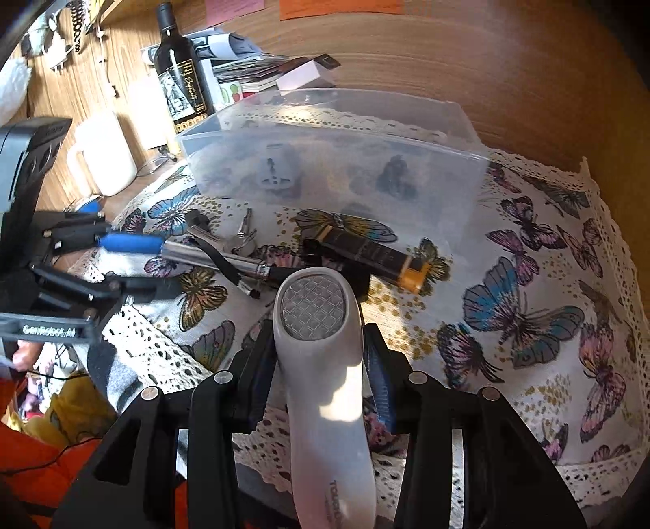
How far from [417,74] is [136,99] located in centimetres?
49.4

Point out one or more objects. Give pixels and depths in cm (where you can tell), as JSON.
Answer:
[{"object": "lace-edged butterfly cloth", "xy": [528, 293]}, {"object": "white mug", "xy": [106, 155]}, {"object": "white travel adapter", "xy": [276, 173], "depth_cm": 18.4}, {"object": "clear plastic bin", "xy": [333, 163]}, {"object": "wine bottle", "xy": [183, 69]}]

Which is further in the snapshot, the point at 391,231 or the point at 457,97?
the point at 457,97

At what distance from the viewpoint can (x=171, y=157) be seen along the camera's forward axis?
36.1 cm

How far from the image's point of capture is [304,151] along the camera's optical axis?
16.0 cm

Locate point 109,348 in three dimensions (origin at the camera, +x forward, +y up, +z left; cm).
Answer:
(12.9, -5.7, 15.2)

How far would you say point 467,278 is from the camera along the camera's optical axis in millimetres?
148

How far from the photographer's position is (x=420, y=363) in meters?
0.117

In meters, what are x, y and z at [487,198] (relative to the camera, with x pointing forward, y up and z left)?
(0.200, 0.071, -0.167)

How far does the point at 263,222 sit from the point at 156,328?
117 millimetres

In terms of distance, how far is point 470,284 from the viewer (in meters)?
0.145

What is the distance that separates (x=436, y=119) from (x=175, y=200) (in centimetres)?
31.0

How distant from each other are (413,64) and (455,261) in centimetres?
33.1

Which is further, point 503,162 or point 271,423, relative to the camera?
point 503,162

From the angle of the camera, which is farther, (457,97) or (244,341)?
(457,97)

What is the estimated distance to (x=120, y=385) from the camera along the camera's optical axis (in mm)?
112

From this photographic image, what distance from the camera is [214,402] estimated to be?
0.062 metres

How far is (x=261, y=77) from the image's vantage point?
0.291 meters
